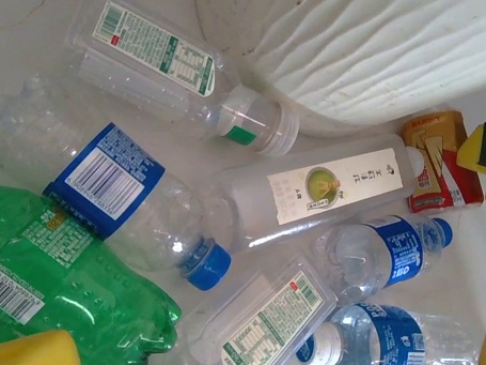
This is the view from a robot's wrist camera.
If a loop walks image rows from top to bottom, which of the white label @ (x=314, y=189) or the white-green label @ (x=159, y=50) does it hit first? the white-green label
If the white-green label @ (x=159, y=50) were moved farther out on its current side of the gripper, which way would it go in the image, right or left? left
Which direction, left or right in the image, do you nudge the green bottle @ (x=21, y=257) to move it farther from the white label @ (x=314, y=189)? left
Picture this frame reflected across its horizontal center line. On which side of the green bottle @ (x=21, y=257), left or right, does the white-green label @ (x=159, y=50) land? right
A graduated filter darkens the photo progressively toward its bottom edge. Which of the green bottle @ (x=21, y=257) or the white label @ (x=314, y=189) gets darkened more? the green bottle
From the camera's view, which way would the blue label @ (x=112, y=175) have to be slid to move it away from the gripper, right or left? left
